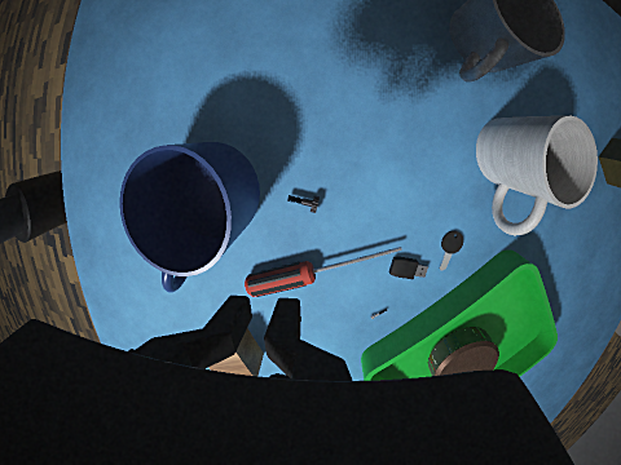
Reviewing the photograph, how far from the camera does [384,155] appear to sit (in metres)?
0.224

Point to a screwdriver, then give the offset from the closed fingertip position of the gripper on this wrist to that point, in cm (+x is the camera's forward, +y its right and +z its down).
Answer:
(294,275), offset (13.8, 0.4, 0.9)

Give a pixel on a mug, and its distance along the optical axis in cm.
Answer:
(188,206), 24.4 cm

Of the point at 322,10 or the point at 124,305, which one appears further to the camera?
the point at 124,305

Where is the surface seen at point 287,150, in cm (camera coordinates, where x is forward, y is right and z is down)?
(22.7, -2.0, -6.9)

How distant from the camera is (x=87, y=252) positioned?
0.275 m

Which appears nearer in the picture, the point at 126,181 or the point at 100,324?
the point at 126,181

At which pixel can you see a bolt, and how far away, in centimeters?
[305, 202], 23.1 centimeters

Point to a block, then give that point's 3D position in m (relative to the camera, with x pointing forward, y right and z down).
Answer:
(242, 358), at (0.254, -0.070, 0.125)

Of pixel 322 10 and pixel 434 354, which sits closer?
pixel 322 10

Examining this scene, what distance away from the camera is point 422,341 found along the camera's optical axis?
240mm

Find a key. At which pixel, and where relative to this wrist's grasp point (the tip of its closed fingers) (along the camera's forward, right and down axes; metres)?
(450, 247), offset (0.140, 0.152, -0.015)

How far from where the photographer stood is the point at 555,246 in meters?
0.238

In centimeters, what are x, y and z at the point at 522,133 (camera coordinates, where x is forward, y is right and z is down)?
(14.9, 14.9, -7.2)

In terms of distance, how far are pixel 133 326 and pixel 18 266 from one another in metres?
2.393

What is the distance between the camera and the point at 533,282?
0.741 ft

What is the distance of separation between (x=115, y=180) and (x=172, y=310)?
15.9 centimetres

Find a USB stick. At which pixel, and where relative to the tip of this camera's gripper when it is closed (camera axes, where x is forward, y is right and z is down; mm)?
(406, 268), offset (144, 107, 4)

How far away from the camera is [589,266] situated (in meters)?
0.244

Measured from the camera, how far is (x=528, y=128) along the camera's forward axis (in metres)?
0.143

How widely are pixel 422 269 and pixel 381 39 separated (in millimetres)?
214

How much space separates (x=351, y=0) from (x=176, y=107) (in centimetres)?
18.2

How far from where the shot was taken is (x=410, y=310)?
0.892 feet
